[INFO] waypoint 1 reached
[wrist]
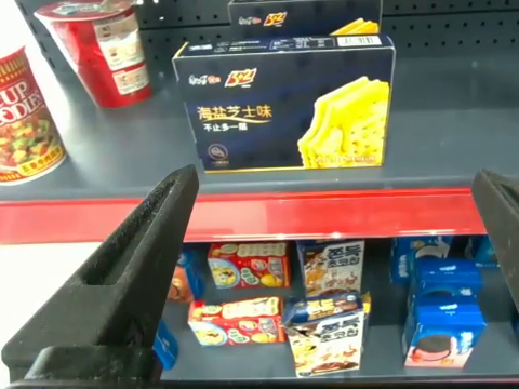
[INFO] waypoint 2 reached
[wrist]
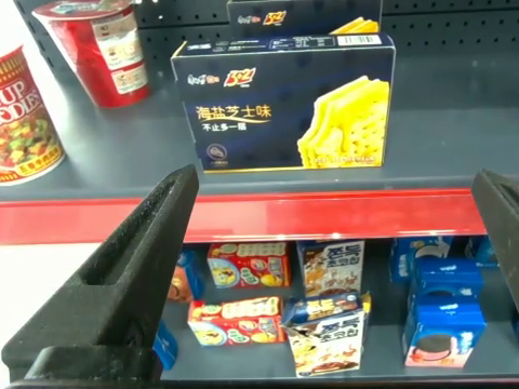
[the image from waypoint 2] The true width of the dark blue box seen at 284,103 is 104mm.
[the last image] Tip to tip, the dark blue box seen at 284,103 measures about 157mm.
